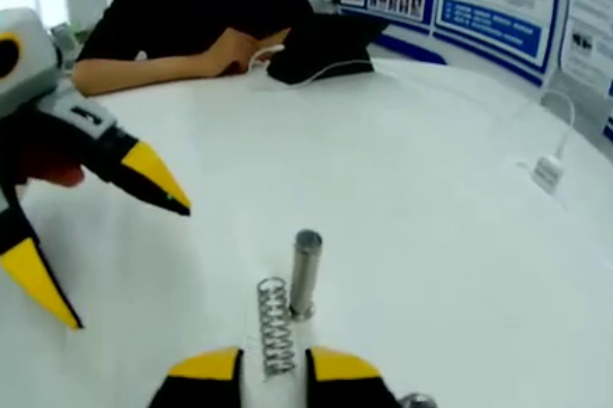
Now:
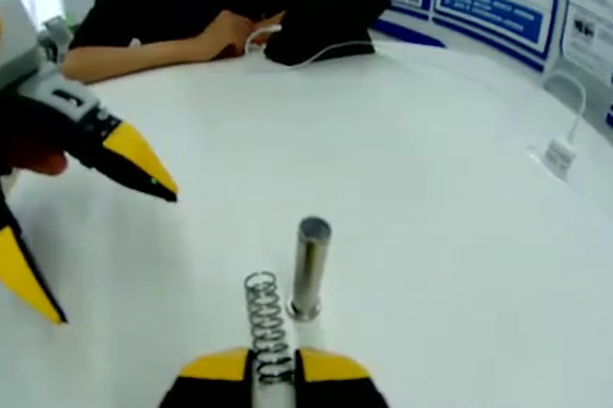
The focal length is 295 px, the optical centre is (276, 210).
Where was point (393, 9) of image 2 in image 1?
[395, 23]
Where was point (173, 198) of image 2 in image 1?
[186, 212]
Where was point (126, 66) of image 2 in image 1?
[134, 80]
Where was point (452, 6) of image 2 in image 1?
[452, 20]
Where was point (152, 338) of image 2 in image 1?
[162, 336]
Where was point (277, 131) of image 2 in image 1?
[278, 149]
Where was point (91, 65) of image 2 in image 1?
[100, 77]
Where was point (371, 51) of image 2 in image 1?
[369, 69]
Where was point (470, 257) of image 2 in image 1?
[455, 267]
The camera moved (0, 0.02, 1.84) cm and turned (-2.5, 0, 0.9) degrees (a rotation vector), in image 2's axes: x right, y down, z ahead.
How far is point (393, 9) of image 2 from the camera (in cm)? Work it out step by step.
Same point in image 1: (395, 23)
Lens distortion: too large to triangulate
Estimated depth ≈ 235.3 cm
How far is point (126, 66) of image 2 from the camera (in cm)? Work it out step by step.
Same point in image 1: (134, 80)
Lens distortion: too large to triangulate
Estimated depth ≈ 43.1 cm
